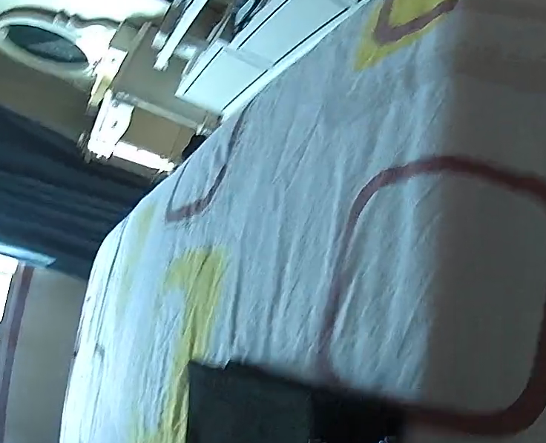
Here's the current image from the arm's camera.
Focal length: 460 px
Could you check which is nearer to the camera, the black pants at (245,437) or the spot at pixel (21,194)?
The black pants at (245,437)
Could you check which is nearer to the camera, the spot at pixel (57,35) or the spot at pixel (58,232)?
The spot at pixel (57,35)
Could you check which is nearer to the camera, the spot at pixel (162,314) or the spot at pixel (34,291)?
The spot at pixel (162,314)
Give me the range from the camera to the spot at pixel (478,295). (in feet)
~0.4 feet
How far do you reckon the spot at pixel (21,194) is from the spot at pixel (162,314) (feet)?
~9.3 feet
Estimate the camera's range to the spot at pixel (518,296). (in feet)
~0.4 feet
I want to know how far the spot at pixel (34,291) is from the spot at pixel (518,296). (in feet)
~10.7 feet
